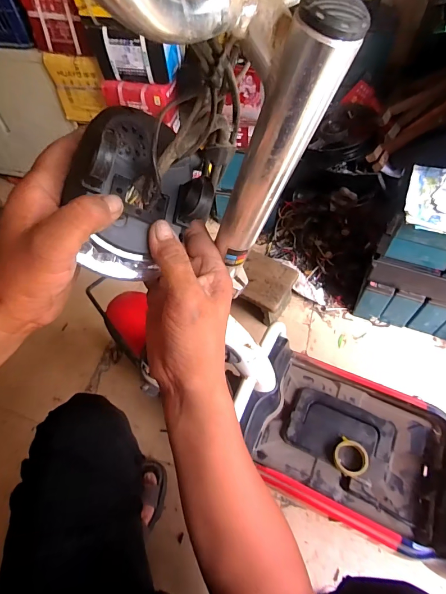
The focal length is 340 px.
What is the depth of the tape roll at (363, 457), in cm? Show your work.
Endpoints: (351, 439), (351, 478)
Physical size ≈ 6.6 cm
Apparent size = 478 − 439 = 39 px
Depth = focal length × physical size / apparent size = 340 × 6.6 / 39 = 57.5 cm
